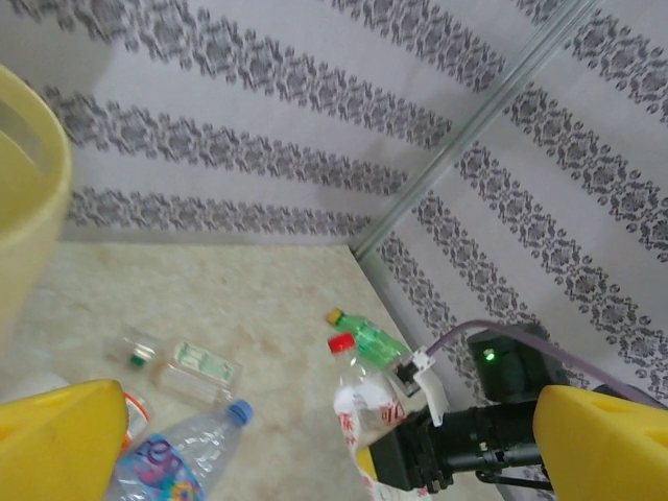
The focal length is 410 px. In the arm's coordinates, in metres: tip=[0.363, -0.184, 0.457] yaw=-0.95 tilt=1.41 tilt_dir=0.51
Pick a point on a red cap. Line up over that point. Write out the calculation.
Red cap: at (339, 343)
Going straight down, the gripper lands: below the image
Error right in the image ≈ 0.171 m
Error up in the image ≈ 0.270 m
Image right, in the arm's axes = (cos(yaw), sin(yaw)) = (cos(-0.95), sin(-0.95)) = (0.582, -0.813)
Image up, in the arm's axes = (-sin(yaw), cos(yaw)) = (0.813, 0.582)
Move = error right × image right + error up × image up = 0.171 × (0.582, -0.813) + 0.270 × (0.813, 0.582) = (0.319, 0.018) m
Target = tip + move = (0.363, -0.184) + (0.319, 0.018) = (0.682, -0.166) m
Distance to move = √(0.319² + 0.018²) = 0.320 m
Lined up already (within 0.02 m)? 0.320 ≥ 0.02, so no
